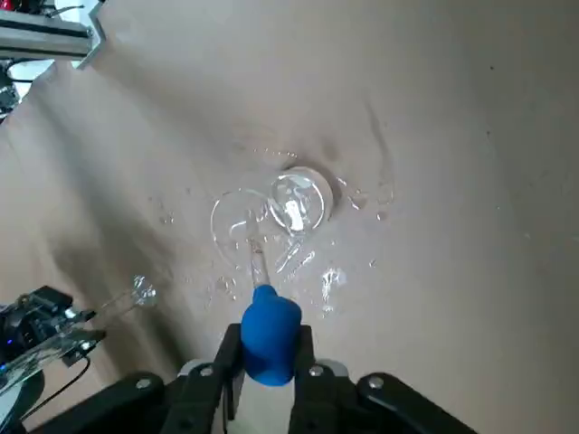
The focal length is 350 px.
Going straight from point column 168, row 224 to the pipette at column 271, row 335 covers 46.7 centimeters.
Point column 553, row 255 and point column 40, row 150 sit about 81.1 centimeters from each other.
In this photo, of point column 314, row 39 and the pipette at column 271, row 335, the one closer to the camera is the pipette at column 271, row 335.
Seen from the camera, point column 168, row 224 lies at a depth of 56.0 centimeters.
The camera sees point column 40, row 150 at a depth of 65.7 centimeters.
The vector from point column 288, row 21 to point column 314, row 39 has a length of 3.6 centimeters.
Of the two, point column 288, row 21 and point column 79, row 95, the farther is point column 79, row 95.
